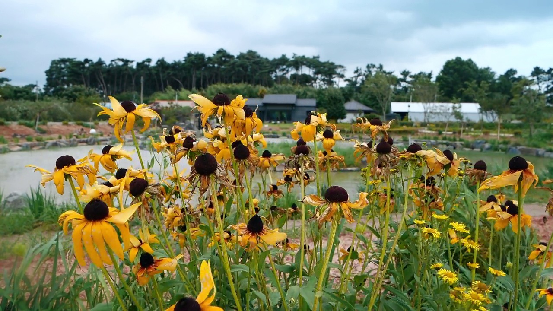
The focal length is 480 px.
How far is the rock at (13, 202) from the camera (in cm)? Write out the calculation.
Edges: (3, 201), (27, 201)
True size ≈ 18.7 cm
Size in the image = 27 − 3 = 24 px
Depth = focal length × true size ÷ size in the image = 480 × 18.7 ÷ 24 = 374.0 cm
